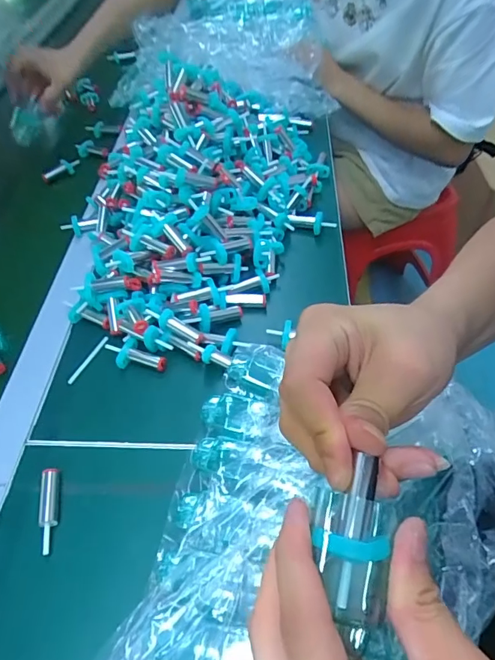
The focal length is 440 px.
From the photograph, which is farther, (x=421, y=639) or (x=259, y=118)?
(x=259, y=118)

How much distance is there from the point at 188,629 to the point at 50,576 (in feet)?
0.382

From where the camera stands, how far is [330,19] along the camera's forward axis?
74.1 cm

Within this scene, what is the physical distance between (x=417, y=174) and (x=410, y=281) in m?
0.739

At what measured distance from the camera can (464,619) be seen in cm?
26.6

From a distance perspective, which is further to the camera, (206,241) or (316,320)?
(206,241)

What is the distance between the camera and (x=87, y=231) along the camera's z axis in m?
0.568

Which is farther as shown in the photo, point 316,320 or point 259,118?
point 259,118

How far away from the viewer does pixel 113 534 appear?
0.345 m

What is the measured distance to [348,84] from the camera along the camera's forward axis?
744 mm

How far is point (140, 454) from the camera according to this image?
0.381 metres

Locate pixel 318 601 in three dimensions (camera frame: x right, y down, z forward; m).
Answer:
(0.025, 0.094, 0.153)

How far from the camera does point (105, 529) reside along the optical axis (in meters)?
0.348

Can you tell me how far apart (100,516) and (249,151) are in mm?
450

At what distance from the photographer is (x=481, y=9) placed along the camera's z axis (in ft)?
1.854

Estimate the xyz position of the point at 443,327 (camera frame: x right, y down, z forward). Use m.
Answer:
(0.101, -0.001, 0.227)

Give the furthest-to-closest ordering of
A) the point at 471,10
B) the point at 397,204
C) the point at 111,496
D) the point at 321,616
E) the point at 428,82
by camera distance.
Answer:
the point at 397,204 > the point at 428,82 > the point at 471,10 > the point at 111,496 > the point at 321,616

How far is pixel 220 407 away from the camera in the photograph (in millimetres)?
384

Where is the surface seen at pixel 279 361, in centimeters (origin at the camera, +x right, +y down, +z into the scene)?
(2.9, 2.8, 39.4)

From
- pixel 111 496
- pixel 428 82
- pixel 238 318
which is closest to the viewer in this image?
pixel 111 496

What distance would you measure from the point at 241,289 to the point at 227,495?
22.4 cm

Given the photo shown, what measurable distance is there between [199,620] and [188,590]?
0.019 m

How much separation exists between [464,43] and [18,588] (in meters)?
0.782
